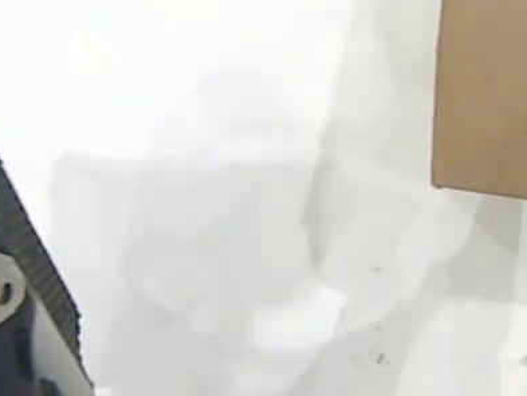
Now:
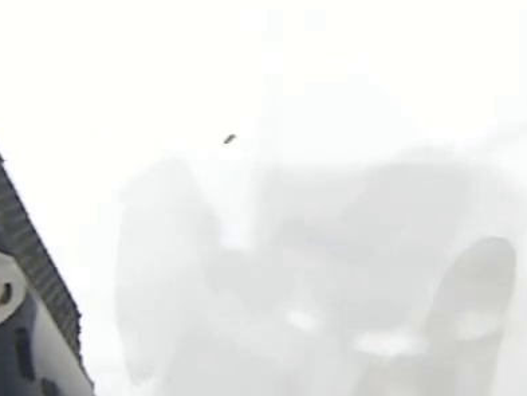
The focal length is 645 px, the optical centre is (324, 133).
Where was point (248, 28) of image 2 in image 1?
out of view
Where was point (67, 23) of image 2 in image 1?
out of view
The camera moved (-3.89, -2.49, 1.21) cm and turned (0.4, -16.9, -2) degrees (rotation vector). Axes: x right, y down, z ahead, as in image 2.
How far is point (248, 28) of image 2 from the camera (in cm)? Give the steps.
Same point in image 1: out of view, so can't triangulate
Depth by eye ≈ 18.7 cm
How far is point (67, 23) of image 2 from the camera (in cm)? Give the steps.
Same point in image 1: out of view, so can't triangulate
Depth by eye ≈ 19.1 cm
